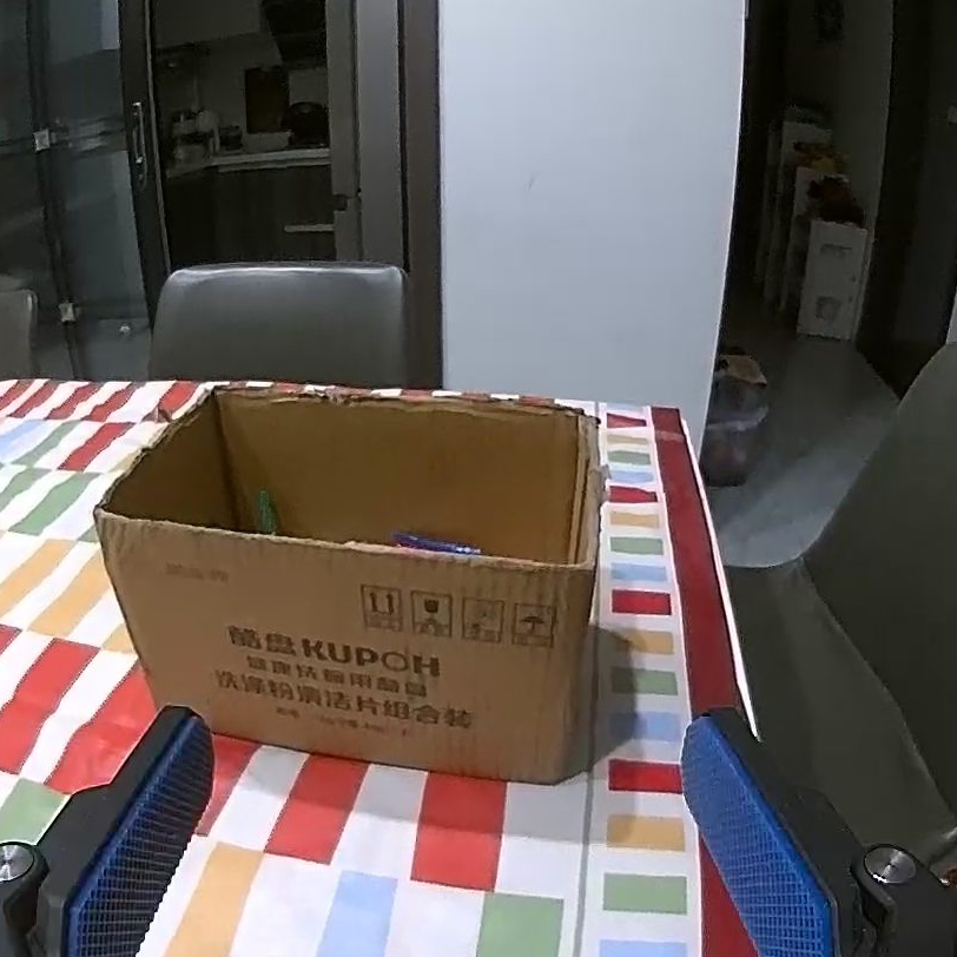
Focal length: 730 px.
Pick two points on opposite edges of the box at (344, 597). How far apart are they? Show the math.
Physical size ≈ 20.4 cm
Edge pixels: (336, 754), (356, 394)
Apparent size = √((356 - 336)² + (754 - 394)²) = 361 px
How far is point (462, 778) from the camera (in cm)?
37.2
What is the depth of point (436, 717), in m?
0.343
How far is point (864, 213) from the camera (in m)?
2.918
